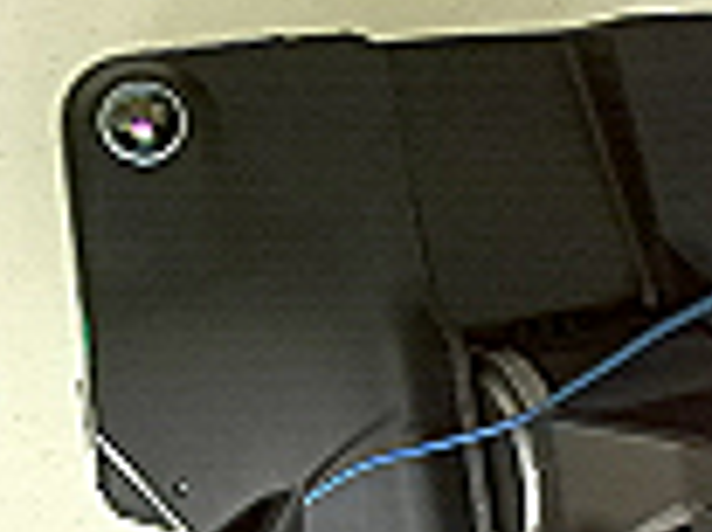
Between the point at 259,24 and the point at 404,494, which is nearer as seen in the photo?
the point at 404,494

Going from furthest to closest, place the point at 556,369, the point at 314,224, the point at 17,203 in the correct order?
the point at 17,203, the point at 314,224, the point at 556,369

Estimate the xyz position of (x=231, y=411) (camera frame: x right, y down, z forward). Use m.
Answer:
(-0.078, 0.092, 0.404)

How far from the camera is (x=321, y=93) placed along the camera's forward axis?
0.44 meters

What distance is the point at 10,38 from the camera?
2.191 feet

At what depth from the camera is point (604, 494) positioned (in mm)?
312

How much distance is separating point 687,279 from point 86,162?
43.2 centimetres

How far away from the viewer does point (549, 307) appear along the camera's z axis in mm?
466

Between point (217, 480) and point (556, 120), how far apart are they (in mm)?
374

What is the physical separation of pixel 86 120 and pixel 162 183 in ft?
0.20

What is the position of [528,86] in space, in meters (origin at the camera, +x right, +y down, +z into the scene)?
(0.144, -0.150, 0.511)

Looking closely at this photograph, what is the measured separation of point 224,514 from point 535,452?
193 mm

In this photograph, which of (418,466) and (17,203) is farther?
(17,203)

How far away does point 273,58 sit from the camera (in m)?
0.44

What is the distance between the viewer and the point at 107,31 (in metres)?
0.68

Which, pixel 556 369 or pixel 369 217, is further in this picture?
pixel 369 217

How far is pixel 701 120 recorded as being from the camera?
0.49 meters

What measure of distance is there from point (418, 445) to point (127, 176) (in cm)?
25.4

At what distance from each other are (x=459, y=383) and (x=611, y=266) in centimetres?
18.9

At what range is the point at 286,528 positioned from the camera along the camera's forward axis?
0.12m

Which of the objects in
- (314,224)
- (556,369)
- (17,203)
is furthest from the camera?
(17,203)

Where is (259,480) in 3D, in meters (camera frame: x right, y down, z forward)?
(-0.059, 0.133, 0.397)

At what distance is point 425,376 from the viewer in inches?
15.89
